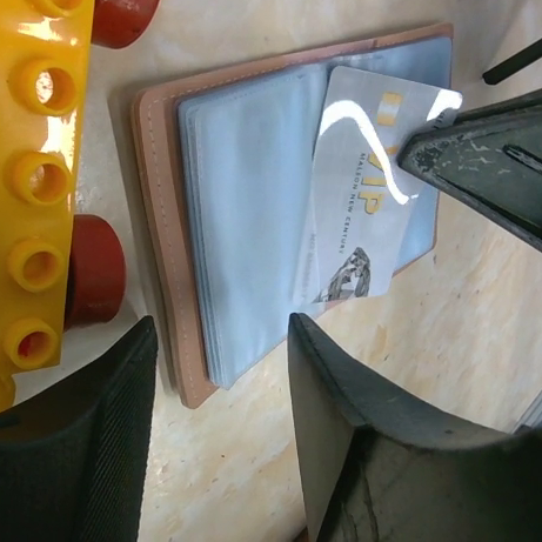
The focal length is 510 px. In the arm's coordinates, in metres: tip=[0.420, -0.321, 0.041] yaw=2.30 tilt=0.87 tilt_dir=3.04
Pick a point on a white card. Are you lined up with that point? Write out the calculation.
White card: pixel (361, 201)
Going straight down, the gripper lands at: (200, 313)
Gap right in the picture ≈ 0.074 m
Gap up in the picture ≈ 0.025 m
Picture right, in the arm's axes = (cos(yaw), sin(yaw)) = (cos(2.30), sin(2.30)) = (-0.666, 0.746)
Picture up, in the arm's axes = (-sin(yaw), cos(yaw)) = (-0.746, -0.666)
Move = gap right * picture right + gap up * picture up = 0.074 * (-0.666, 0.746) + 0.025 * (-0.746, -0.666) = (-0.068, 0.039) m
Target = tip + move = (0.420, -0.321) + (-0.068, 0.039) = (0.352, -0.282) m
Distance to move = sqrt((-0.068)^2 + 0.039^2) = 0.078 m
Lined up (within 0.02 m)? 0.078 >= 0.02, so no
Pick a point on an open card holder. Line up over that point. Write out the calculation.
Open card holder: pixel (242, 201)
Going straight down, the gripper lands at: (200, 313)
Gap right in the picture ≈ 0.014 m
Gap up in the picture ≈ 0.033 m
Picture right, in the arm's axes = (cos(yaw), sin(yaw)) = (cos(2.30), sin(2.30)) = (-0.666, 0.746)
Picture up, in the arm's axes = (-sin(yaw), cos(yaw)) = (-0.746, -0.666)
Move = gap right * picture right + gap up * picture up = 0.014 * (-0.666, 0.746) + 0.033 * (-0.746, -0.666) = (-0.034, -0.012) m
Target = tip + move = (0.420, -0.321) + (-0.034, -0.012) = (0.386, -0.333) m
Distance to move = sqrt((-0.034)^2 + (-0.012)^2) = 0.036 m
Lined up before moving (within 0.02 m)? 0.036 >= 0.02, so no
